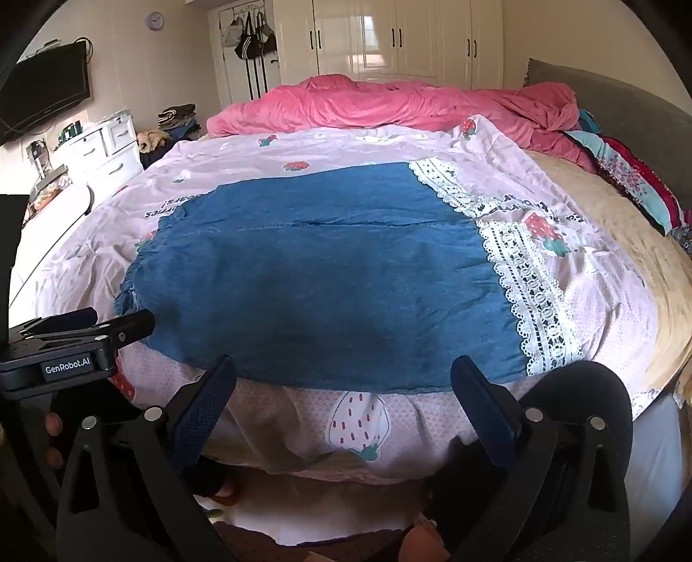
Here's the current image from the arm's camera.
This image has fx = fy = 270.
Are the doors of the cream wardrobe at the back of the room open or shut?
They are shut.
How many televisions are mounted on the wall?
There is one television on the wall.
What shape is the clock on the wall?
The clock on the wall is round.
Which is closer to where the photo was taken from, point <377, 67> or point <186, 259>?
Point <186, 259>
